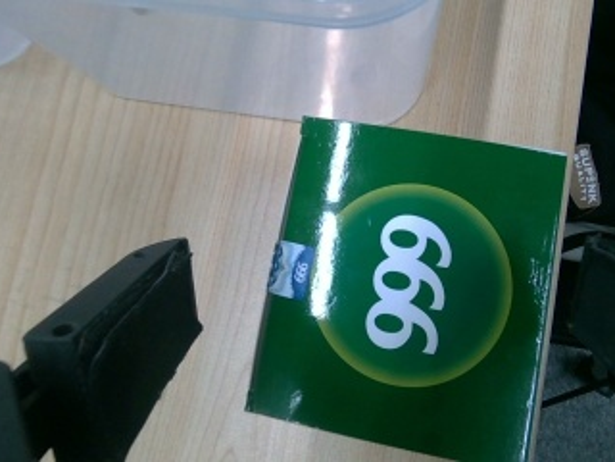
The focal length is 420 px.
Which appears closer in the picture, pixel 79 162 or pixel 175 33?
pixel 175 33

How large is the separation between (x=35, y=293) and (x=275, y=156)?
14.1 centimetres

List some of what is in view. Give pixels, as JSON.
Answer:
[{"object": "clear case", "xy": [270, 56]}]

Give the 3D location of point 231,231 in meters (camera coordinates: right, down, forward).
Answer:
(-0.036, 0.001, 0.207)

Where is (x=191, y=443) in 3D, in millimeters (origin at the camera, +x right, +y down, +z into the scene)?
(-54, 99, 198)

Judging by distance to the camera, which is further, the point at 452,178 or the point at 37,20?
the point at 37,20

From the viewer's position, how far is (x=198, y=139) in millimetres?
216

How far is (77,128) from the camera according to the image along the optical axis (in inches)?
9.05

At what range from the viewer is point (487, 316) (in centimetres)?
10.8

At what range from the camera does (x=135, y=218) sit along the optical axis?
0.217 m

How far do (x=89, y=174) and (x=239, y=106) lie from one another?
8.9cm

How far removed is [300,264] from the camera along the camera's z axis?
0.389ft

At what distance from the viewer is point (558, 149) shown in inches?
7.15

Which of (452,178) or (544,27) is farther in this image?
(544,27)

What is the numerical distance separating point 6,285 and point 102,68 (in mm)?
124

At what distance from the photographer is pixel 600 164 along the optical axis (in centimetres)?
24.1

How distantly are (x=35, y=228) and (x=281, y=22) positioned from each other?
182 mm

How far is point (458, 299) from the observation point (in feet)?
0.359
